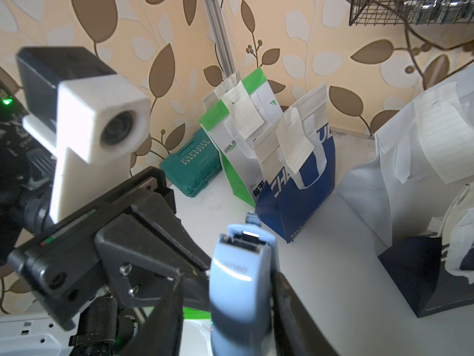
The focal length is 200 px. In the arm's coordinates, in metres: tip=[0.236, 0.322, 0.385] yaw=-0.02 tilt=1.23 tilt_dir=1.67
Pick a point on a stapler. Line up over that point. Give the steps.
Stapler: pixel (238, 277)
Going straight down, the gripper lands at: (225, 287)
Gap right in the image ~ 0.011 m
Gap up in the image ~ -0.002 m
Image right, in the arm's axes = (cos(yaw), sin(yaw)) = (cos(-0.02), sin(-0.02)) = (1.000, -0.020)
Image up, in the arm's axes = (-sin(yaw), cos(yaw)) = (0.020, 1.000)
Move = gap right * image right + gap up * image up = 0.011 * (1.000, -0.020) + (-0.002) * (0.020, 1.000) = (0.011, -0.002) m
Target = tip + move = (0.236, 0.322) + (0.011, -0.002) = (0.247, 0.320) m
Distance to move = sqrt(0.011**2 + (-0.002)**2) = 0.011 m
Lined up already (within 0.02 m)? 0.011 < 0.02, so yes
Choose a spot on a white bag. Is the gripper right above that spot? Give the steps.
White bag: pixel (390, 184)
Going straight down, the gripper lands at: (225, 287)
Gap right in the image ~ 0.209 m
Gap up in the image ~ 0.184 m
Image right, in the arm's axes = (cos(yaw), sin(yaw)) = (cos(-0.02), sin(-0.02)) = (1.000, -0.020)
Image up, in the arm's axes = (-sin(yaw), cos(yaw)) = (0.020, 1.000)
Move = gap right * image right + gap up * image up = 0.209 * (1.000, -0.020) + 0.184 * (0.020, 1.000) = (0.213, 0.180) m
Target = tip + move = (0.236, 0.322) + (0.213, 0.180) = (0.449, 0.502) m
Distance to move = sqrt(0.213**2 + 0.180**2) = 0.279 m
Lined up (within 0.02 m)? 0.279 >= 0.02, so no
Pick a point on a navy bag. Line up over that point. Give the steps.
Navy bag: pixel (427, 277)
Going straight down, the gripper lands at: (225, 287)
Gap right in the image ~ 0.219 m
Gap up in the image ~ 0.071 m
Image right, in the arm's axes = (cos(yaw), sin(yaw)) = (cos(-0.02), sin(-0.02)) = (1.000, -0.020)
Image up, in the arm's axes = (-sin(yaw), cos(yaw)) = (0.020, 1.000)
Move = gap right * image right + gap up * image up = 0.219 * (1.000, -0.020) + 0.071 * (0.020, 1.000) = (0.220, 0.067) m
Target = tip + move = (0.236, 0.322) + (0.220, 0.067) = (0.456, 0.389) m
Distance to move = sqrt(0.220**2 + 0.067**2) = 0.230 m
Lined up already (within 0.02 m)? 0.230 >= 0.02, so no
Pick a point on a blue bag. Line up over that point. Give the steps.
Blue bag: pixel (299, 197)
Going straight down, the gripper lands at: (225, 287)
Gap right in the image ~ 0.073 m
Gap up in the image ~ 0.228 m
Image right, in the arm's axes = (cos(yaw), sin(yaw)) = (cos(-0.02), sin(-0.02)) = (1.000, -0.020)
Image up, in the arm's axes = (-sin(yaw), cos(yaw)) = (0.020, 1.000)
Move = gap right * image right + gap up * image up = 0.073 * (1.000, -0.020) + 0.228 * (0.020, 1.000) = (0.078, 0.227) m
Target = tip + move = (0.236, 0.322) + (0.078, 0.227) = (0.314, 0.549) m
Distance to move = sqrt(0.078**2 + 0.227**2) = 0.240 m
Lined up already (within 0.02 m)? 0.240 >= 0.02, so no
